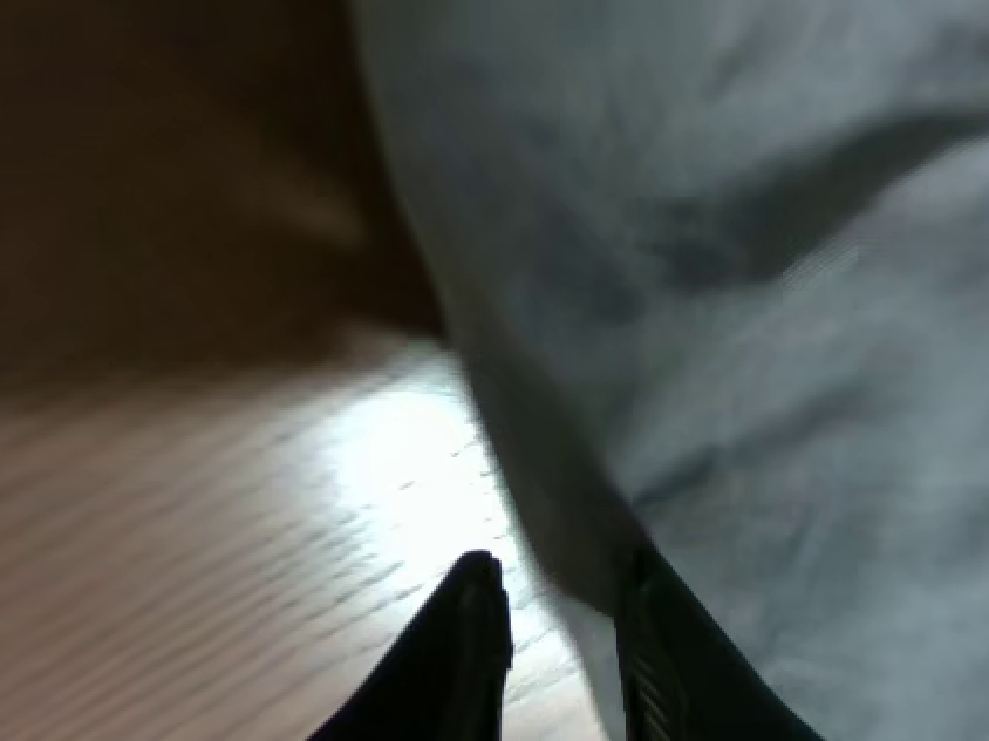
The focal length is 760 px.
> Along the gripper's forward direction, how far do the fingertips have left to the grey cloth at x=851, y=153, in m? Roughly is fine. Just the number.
0.07
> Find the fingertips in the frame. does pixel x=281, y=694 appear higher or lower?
lower
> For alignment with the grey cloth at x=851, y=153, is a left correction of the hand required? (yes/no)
no
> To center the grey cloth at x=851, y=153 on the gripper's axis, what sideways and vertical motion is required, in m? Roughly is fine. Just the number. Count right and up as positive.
(0.05, 0.04)
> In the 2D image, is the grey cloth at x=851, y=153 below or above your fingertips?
above
